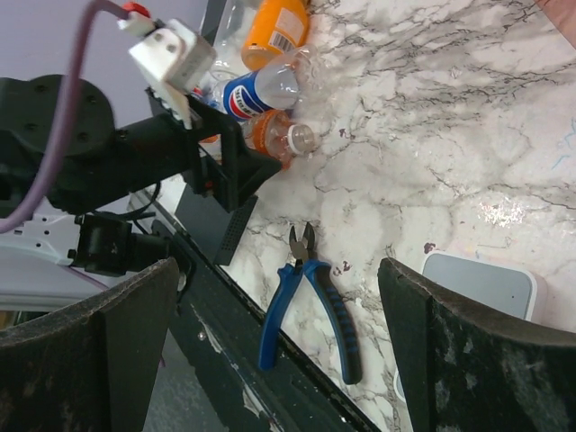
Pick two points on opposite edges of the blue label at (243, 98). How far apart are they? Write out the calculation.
Physical size ≈ 4.8 cm
Edges: (236, 79), (251, 117)
Size in pixels = √((251 − 236)² + (117 − 79)²) = 41 px
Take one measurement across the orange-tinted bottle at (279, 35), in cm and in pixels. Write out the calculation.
Physical size ≈ 6.9 cm
Edges: (248, 35), (306, 35)
Size in pixels = 306 − 248 = 58 px
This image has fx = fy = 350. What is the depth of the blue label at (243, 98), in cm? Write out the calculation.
Depth = focal length × physical size ÷ size in pixels = 350 × 4.8 ÷ 41 = 41.0 cm
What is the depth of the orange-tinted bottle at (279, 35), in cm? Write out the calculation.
Depth = focal length × physical size ÷ size in pixels = 350 × 6.9 ÷ 58 = 41.6 cm
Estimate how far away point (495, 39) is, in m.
0.259
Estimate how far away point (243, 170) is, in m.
0.346
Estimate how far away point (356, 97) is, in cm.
35.2
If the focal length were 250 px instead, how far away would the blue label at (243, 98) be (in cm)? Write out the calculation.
Depth = focal length × physical size ÷ size in pixels = 250 × 4.8 ÷ 41 = 29.3 cm
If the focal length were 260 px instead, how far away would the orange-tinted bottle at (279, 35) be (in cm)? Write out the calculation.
Depth = focal length × physical size ÷ size in pixels = 260 × 6.9 ÷ 58 = 30.9 cm
